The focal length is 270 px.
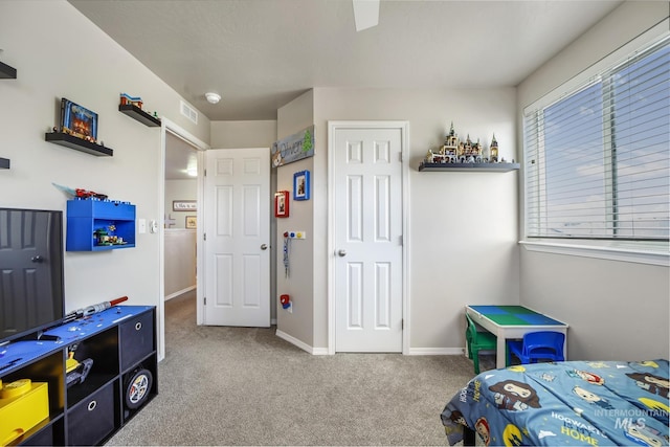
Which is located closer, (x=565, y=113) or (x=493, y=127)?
(x=565, y=113)

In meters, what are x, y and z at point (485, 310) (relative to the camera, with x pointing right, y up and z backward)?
(1.32, -0.76, -2.34)

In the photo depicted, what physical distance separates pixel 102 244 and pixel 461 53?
2.83 metres

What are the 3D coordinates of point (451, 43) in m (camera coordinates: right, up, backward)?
(0.84, 1.30, -1.92)

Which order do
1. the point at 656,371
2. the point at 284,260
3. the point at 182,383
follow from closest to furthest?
1. the point at 656,371
2. the point at 182,383
3. the point at 284,260

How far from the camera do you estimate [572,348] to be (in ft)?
6.24

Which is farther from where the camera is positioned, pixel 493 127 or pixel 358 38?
pixel 493 127

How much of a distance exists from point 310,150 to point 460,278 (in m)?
1.87

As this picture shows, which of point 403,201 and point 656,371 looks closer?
point 656,371

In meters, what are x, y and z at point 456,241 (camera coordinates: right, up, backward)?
(1.15, -0.17, -2.51)

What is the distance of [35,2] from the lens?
4.66 ft

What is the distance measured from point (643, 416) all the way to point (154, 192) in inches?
124

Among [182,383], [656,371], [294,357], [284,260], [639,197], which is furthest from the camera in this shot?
[284,260]

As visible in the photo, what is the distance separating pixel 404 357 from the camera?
2.43 m

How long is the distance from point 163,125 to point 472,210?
2937 mm

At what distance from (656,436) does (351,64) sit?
2.56 m

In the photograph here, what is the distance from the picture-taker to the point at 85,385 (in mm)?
1463

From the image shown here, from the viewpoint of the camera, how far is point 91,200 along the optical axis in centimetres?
157

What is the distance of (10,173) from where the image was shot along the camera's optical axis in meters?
1.32

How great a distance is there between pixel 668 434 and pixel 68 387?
8.68 feet

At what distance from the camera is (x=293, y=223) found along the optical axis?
2771 millimetres

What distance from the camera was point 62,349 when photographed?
123cm

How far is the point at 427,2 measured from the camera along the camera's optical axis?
5.13 feet
